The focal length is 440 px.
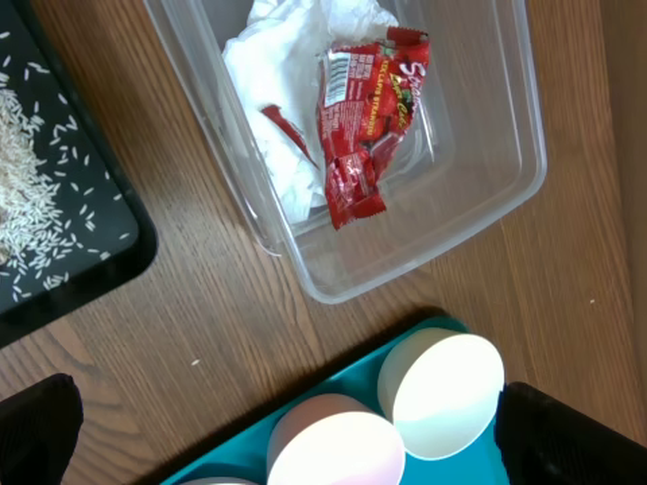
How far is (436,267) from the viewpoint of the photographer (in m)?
0.415

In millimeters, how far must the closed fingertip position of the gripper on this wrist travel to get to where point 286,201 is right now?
233

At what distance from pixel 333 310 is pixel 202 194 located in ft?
0.490

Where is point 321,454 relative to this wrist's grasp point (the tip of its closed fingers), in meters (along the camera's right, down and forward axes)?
(0.006, 0.130, 0.242)

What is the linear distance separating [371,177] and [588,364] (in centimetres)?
41.0

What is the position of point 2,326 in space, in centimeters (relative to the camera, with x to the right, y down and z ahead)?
(-20.9, 5.5, 26.7)

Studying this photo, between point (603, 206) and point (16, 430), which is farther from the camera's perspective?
point (603, 206)

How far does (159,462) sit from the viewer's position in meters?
0.339

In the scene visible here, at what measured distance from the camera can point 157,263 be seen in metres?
0.306

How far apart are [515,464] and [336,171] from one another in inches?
9.40

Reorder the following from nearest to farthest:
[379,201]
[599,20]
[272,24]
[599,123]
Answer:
[272,24] < [379,201] < [599,20] < [599,123]

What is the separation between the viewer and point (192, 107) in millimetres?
294

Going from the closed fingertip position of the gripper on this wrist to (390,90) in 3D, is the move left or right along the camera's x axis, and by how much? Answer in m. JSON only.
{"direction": "right", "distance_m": 0.050}

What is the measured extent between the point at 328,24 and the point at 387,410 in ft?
0.989

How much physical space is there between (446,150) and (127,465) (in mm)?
364

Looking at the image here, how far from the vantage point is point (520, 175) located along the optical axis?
1.002ft

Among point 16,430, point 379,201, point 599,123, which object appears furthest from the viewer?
point 599,123

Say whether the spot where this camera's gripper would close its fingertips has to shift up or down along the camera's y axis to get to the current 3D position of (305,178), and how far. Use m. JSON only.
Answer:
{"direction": "up", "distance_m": 0.079}

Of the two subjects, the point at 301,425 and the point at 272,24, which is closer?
the point at 272,24

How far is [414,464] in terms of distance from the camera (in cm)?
45.6

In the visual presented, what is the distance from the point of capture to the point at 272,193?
24.3 centimetres

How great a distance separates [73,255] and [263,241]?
13.4 cm

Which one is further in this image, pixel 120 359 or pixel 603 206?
pixel 603 206

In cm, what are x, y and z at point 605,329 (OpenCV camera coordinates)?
(33.6, 10.4, 54.5)

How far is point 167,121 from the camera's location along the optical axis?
289 millimetres

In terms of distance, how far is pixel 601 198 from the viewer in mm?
491

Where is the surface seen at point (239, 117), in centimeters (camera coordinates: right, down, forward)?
(-4.2, -6.2, 21.6)
